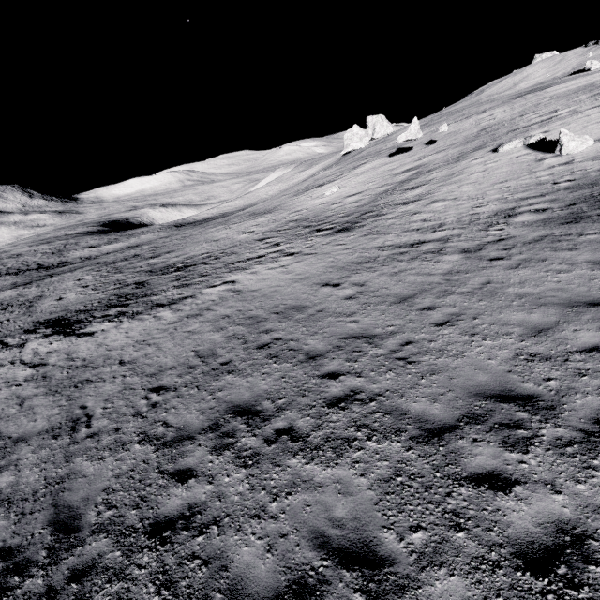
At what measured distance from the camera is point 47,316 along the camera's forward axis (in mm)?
22141

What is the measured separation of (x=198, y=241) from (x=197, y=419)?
3305cm

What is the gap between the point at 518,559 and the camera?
12.4ft

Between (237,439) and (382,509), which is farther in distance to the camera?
(237,439)

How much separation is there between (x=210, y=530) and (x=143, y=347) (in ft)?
32.1

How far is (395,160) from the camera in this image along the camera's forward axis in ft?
122

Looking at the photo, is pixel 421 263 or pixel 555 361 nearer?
pixel 555 361

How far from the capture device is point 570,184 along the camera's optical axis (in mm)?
15164

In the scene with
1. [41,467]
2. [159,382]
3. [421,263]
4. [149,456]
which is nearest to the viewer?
[149,456]

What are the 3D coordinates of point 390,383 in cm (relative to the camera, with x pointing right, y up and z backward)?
(217, -202, -721)

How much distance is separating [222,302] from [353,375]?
32.3 feet

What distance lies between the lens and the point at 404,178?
28594 millimetres

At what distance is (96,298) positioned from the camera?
23766 millimetres

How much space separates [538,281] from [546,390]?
4.85m

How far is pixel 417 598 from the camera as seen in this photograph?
372 cm

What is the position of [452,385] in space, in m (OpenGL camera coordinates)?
(3.36, -1.89, -6.62)

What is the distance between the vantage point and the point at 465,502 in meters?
4.52

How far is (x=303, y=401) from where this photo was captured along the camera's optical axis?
748 cm

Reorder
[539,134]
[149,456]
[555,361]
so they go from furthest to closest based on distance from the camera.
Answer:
[539,134] → [149,456] → [555,361]

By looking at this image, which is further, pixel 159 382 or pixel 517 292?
pixel 159 382

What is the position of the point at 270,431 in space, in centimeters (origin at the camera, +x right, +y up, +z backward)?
(-68, -302, -688)

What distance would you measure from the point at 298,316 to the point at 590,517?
9168mm

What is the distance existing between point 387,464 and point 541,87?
6368cm
